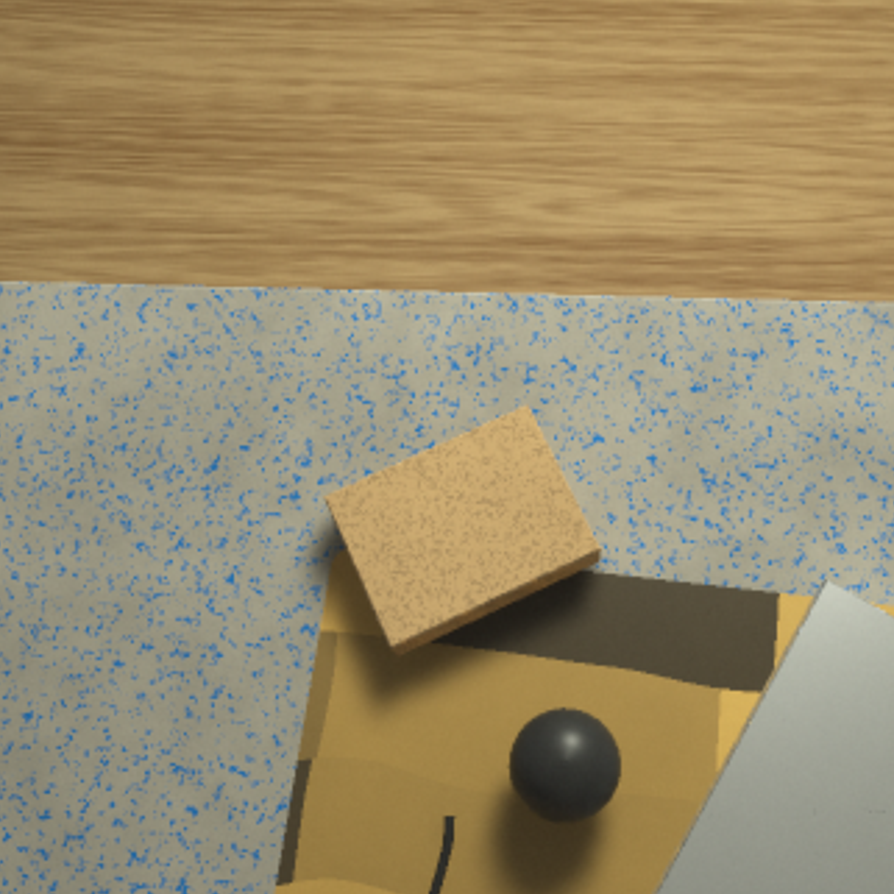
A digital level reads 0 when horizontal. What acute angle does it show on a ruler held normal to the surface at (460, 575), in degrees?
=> 90
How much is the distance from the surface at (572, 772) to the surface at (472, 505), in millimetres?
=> 112
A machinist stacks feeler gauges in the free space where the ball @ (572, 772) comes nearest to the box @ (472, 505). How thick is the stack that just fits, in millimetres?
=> 47
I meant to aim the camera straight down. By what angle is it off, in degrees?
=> 19
